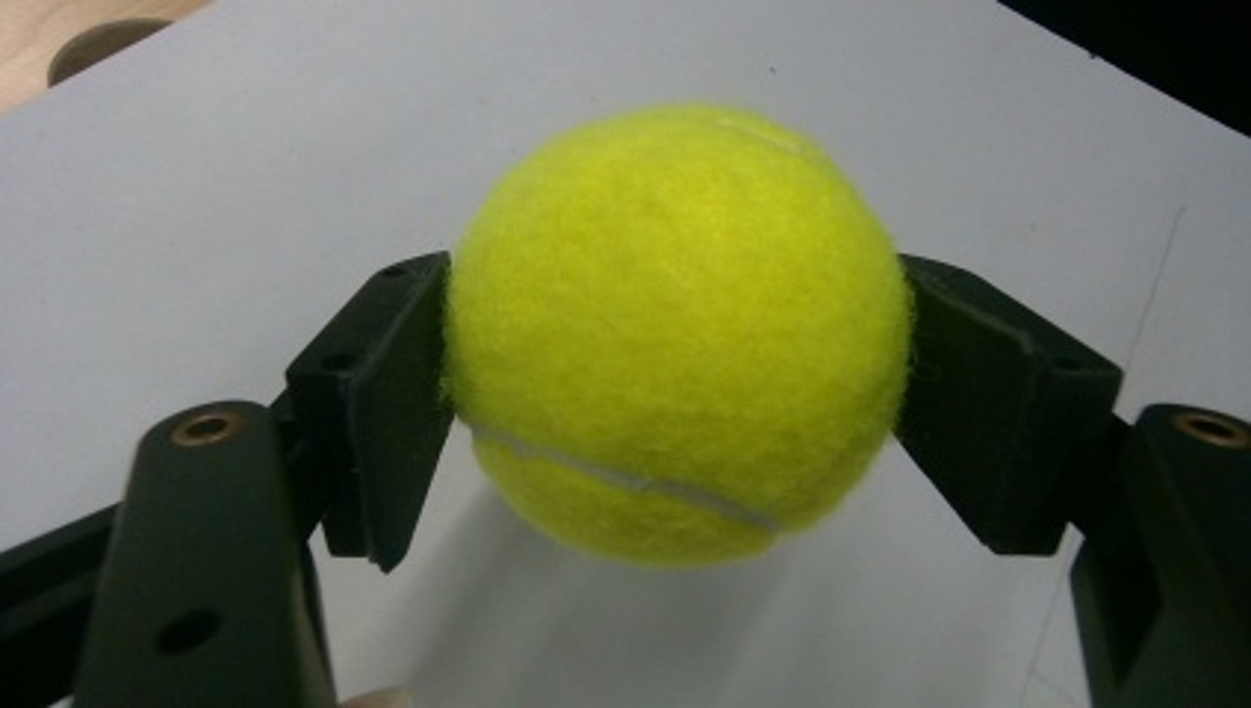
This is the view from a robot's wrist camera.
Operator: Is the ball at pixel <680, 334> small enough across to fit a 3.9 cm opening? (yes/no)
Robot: No.
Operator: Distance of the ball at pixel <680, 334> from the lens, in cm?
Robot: Around 8.2 cm.
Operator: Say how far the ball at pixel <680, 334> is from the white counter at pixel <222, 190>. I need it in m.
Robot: Estimated: 0.155 m.
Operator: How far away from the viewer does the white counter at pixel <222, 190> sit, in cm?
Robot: Estimated at 17.4 cm.
